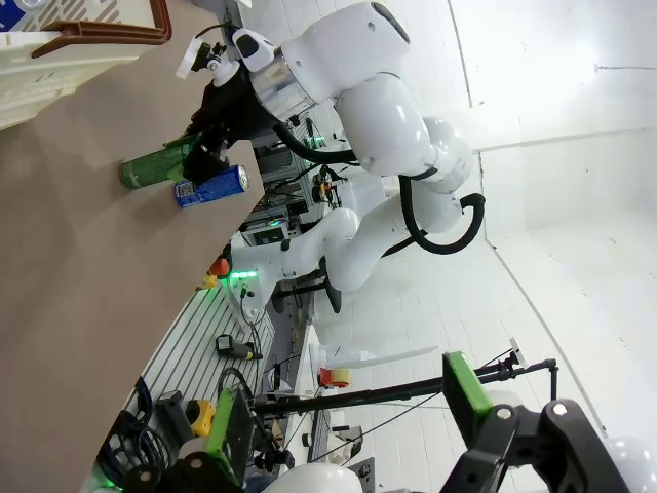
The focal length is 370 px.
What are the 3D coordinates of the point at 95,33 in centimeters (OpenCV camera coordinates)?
(-14.6, -14.3, 17.8)

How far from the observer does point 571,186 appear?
4198mm

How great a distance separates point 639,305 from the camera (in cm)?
277.6

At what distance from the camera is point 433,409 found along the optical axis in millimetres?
2641

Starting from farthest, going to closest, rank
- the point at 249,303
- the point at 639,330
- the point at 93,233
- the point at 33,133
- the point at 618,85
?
the point at 618,85 > the point at 639,330 > the point at 249,303 > the point at 93,233 > the point at 33,133

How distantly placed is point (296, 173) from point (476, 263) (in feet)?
9.36

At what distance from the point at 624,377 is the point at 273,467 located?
2974mm

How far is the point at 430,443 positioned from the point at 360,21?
2708 mm

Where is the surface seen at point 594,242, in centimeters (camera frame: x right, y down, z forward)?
(347.7, -15.2, 386.4)

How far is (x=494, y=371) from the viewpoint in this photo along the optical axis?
742mm

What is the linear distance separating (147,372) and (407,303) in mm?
3602

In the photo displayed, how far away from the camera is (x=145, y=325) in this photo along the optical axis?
524mm

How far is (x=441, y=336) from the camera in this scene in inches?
134.67

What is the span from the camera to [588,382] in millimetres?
2372

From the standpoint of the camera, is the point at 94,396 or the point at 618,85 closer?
the point at 94,396

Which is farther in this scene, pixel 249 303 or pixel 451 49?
pixel 451 49

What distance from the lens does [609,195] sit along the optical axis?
415.8 centimetres

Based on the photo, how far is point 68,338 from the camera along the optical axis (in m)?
0.35

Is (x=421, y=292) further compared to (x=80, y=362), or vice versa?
(x=421, y=292)

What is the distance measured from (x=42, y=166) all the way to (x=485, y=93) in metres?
4.50

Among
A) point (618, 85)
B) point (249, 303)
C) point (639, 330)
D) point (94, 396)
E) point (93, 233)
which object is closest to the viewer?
point (94, 396)

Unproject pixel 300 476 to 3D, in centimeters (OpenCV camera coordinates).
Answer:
(-2.6, 25.7, 38.0)

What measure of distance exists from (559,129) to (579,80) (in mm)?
730
